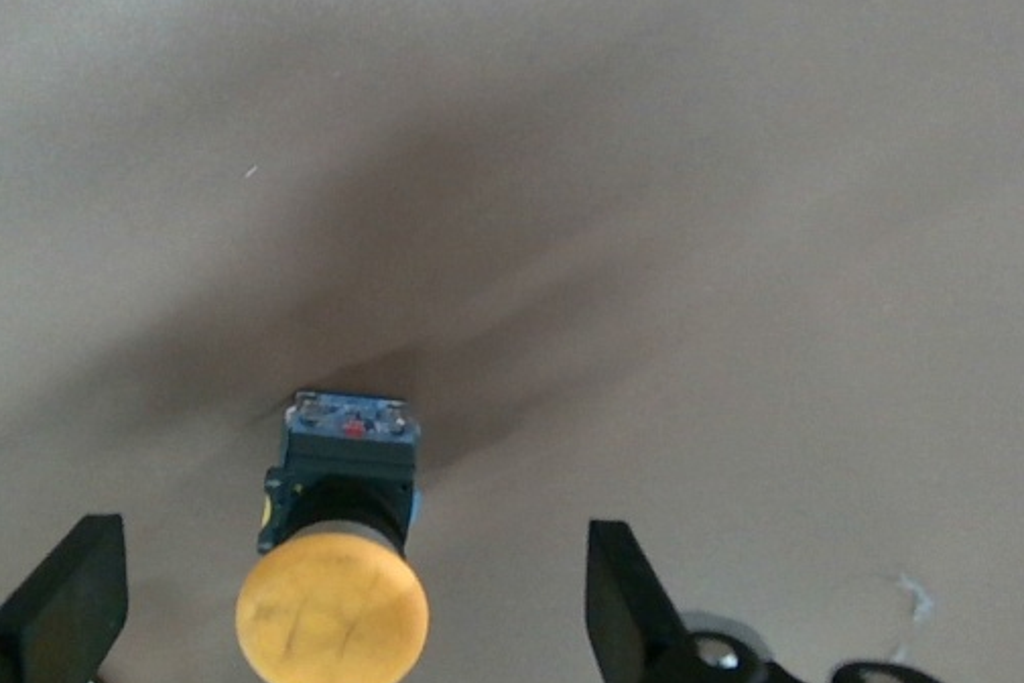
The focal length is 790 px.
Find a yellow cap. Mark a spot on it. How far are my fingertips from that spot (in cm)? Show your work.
Where the fingertips would meet: pixel (363, 541), depth ≈ 16.4 cm
Yellow cap: pixel (332, 616), depth ≈ 15.2 cm
Ahead = object depth − fingertip depth = 15.2 − 16.4 = -1.2 cm
Right of the fingertips ≈ -0.5 cm
Down from the fingertips ≈ 1.0 cm
Distance = √(ahead² + right² + down²) = √((-1.2)² + (-0.5)² + 1.0²) = 1.6 cm
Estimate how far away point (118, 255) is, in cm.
20.9
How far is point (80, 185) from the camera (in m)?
0.204
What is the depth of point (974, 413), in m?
0.247
